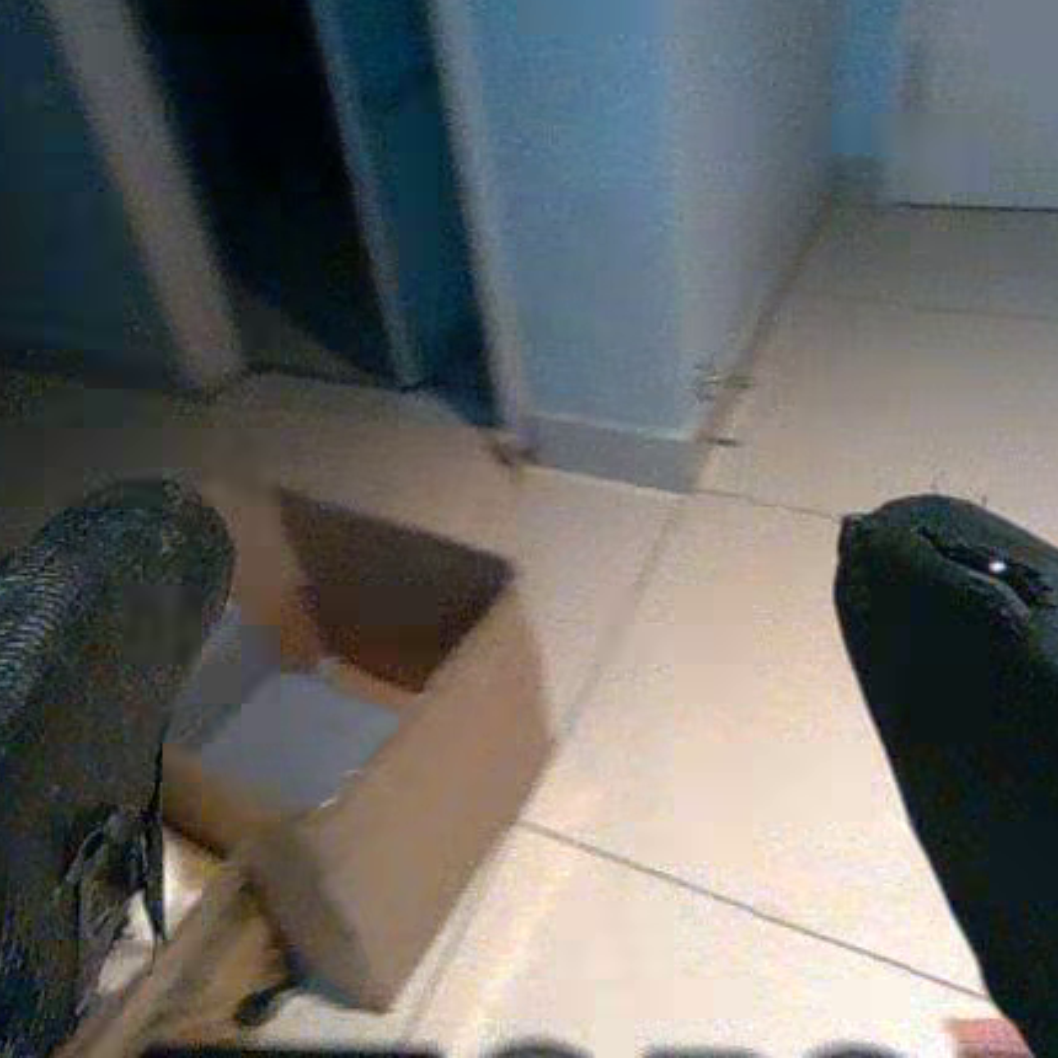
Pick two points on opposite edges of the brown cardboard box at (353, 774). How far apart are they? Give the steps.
Physical span ≈ 39.0 cm
Edge pixels: (322, 981), (391, 526)
Span in the image = √((391 - 322)² + (981 - 526)²) = 460 px
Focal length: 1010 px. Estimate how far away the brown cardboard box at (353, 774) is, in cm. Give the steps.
Depth = focal length × physical span / span in the image = 1010 × 39.0 / 460 = 85.6 cm
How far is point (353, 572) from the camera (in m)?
0.989
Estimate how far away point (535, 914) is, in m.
0.883
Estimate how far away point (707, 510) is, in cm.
120.5
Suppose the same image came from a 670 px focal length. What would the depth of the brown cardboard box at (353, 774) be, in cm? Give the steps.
Depth = focal length × physical span / span in the image = 670 × 39.0 / 460 = 56.8 cm
